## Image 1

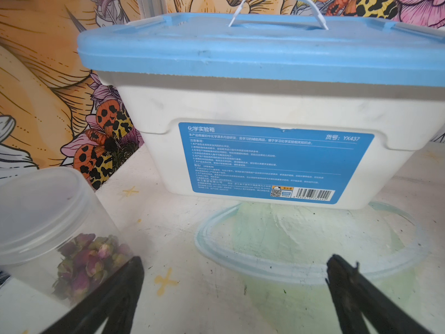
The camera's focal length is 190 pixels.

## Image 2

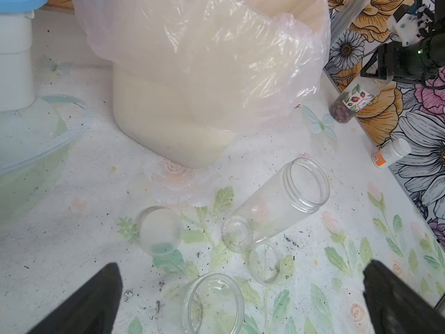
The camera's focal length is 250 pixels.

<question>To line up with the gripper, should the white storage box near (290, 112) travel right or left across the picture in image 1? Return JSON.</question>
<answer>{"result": "left"}</answer>
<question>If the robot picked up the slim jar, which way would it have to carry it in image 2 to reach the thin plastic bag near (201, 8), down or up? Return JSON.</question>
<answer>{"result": "up"}</answer>
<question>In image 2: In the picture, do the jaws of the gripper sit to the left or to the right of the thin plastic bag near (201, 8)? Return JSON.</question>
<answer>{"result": "right"}</answer>
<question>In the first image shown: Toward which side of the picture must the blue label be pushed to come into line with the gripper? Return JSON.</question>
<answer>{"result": "left"}</answer>
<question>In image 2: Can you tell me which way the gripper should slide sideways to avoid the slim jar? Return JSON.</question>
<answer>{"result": "left"}</answer>
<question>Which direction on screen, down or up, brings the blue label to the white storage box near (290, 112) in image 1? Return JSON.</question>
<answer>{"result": "up"}</answer>
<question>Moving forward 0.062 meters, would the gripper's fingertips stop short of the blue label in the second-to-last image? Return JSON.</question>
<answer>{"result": true}</answer>
